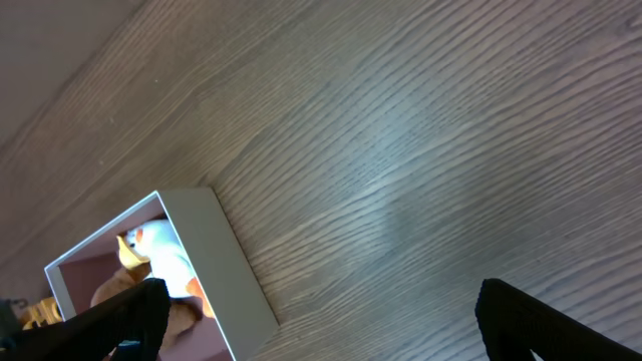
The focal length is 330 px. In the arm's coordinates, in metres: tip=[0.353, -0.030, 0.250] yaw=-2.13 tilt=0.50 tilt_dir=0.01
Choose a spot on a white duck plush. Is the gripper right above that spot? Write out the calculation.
White duck plush: pixel (150, 245)
Where the gripper would land: (388, 210)
Offset right in the image: about -0.262 m
Offset up in the image: about -0.046 m
Image right, in the arm's axes = (cos(yaw), sin(yaw)) = (cos(-2.13), sin(-2.13)) = (-0.531, -0.848)
Image up, in the arm's axes = (-sin(yaw), cos(yaw)) = (0.848, -0.531)
Move = offset right * image right + offset up * image up = -0.262 * (-0.531, -0.848) + (-0.046) * (0.848, -0.531) = (0.100, 0.247) m
New position = tip + move = (0.353, -0.030) + (0.100, 0.247) = (0.453, 0.217) m
Length of the move = sqrt(0.100^2 + 0.247^2) = 0.266 m
Lined up (within 0.02 m)? 0.266 >= 0.02, so no
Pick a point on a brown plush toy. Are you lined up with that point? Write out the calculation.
Brown plush toy: pixel (125, 279)
Where the gripper would land: (388, 210)
Offset right in the image: about -0.299 m
Offset up in the image: about -0.089 m
Image right, in the arm's axes = (cos(yaw), sin(yaw)) = (cos(-2.13), sin(-2.13)) = (-0.531, -0.848)
Image up, in the arm's axes = (-sin(yaw), cos(yaw)) = (0.848, -0.531)
Move = offset right * image right + offset up * image up = -0.299 * (-0.531, -0.848) + (-0.089) * (0.848, -0.531) = (0.083, 0.301) m
New position = tip + move = (0.353, -0.030) + (0.083, 0.301) = (0.436, 0.271) m
Length of the move = sqrt(0.083^2 + 0.301^2) = 0.312 m
Lined up (within 0.02 m)? 0.312 >= 0.02, so no
